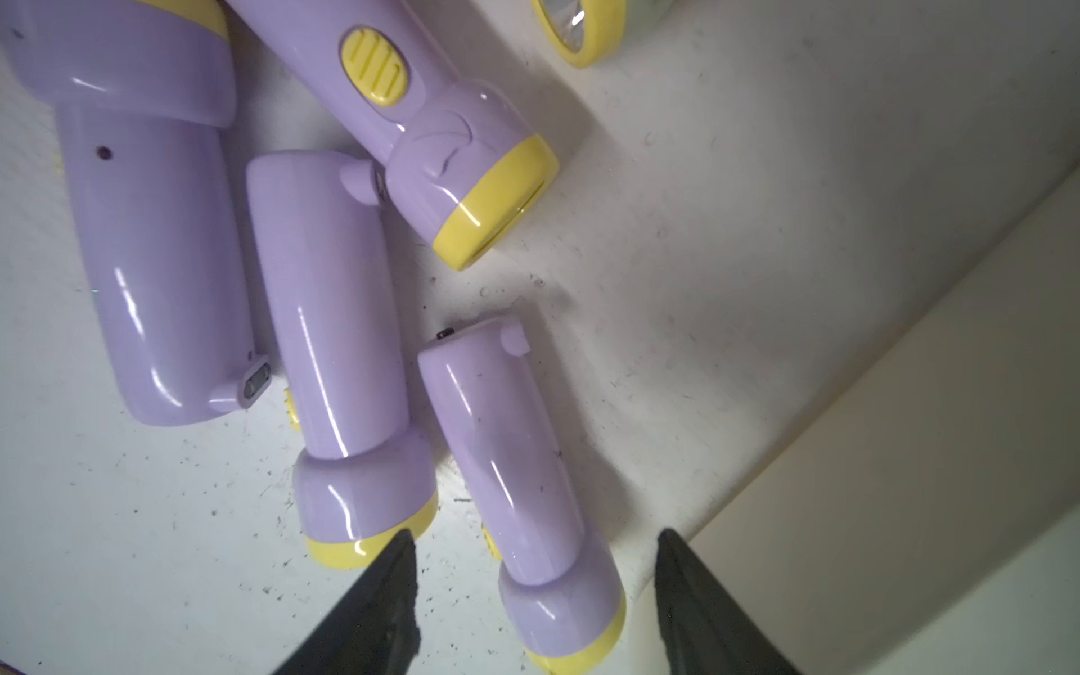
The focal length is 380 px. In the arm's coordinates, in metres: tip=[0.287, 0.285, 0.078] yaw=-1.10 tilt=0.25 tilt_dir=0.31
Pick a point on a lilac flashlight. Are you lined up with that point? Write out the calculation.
Lilac flashlight: at (514, 455)
Where the gripper would land: (535, 474)
Gap right in the image ≈ -0.007 m
Gap up in the image ≈ 0.007 m
Image right, in the arm's axes = (cos(yaw), sin(yaw)) = (cos(-1.10), sin(-1.10)) = (0.454, -0.891)
Image up, in the arm's axes = (-sin(yaw), cos(yaw)) = (0.891, 0.454)
Move = gap right * image right + gap up * image up = -0.007 * (0.454, -0.891) + 0.007 * (0.891, 0.454) = (0.003, 0.009) m
Target = tip + move = (0.287, 0.285) + (0.003, 0.009) = (0.290, 0.294) m
Distance to move = sqrt(0.003^2 + 0.009^2) = 0.009 m
Lined up (within 0.02 m)? 0.009 < 0.02, so yes
